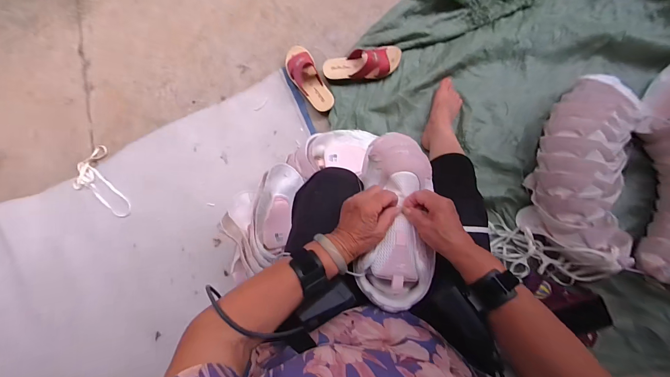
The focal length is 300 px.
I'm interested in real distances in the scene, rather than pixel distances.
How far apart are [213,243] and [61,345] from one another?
0.56m

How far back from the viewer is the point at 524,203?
2.656 ft

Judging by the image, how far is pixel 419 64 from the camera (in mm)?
914

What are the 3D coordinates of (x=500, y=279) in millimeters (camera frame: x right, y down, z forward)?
(196, 108, 362)

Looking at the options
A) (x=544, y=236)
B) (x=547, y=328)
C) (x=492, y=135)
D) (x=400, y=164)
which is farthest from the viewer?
(x=492, y=135)

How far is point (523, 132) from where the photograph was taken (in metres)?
0.84

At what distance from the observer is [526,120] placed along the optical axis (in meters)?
0.85

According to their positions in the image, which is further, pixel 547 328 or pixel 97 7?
pixel 97 7

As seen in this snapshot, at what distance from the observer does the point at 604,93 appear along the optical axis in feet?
2.23

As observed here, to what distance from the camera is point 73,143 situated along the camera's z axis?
985mm

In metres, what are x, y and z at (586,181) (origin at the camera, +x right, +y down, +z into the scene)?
(0.562, -0.016, 0.678)

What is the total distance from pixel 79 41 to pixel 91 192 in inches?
20.99

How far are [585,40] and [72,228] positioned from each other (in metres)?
1.63

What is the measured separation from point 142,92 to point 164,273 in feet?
1.92

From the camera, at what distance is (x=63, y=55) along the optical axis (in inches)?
40.46

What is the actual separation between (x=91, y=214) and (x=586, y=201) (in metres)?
1.36

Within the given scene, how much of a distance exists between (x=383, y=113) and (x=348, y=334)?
0.67 metres

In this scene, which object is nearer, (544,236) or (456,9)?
(544,236)

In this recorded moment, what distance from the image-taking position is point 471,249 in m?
0.38

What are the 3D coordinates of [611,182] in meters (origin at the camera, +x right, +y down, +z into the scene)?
(0.638, -0.013, 0.703)

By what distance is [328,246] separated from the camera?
413 mm

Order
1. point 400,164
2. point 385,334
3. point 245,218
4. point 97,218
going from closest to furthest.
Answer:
point 385,334
point 400,164
point 245,218
point 97,218
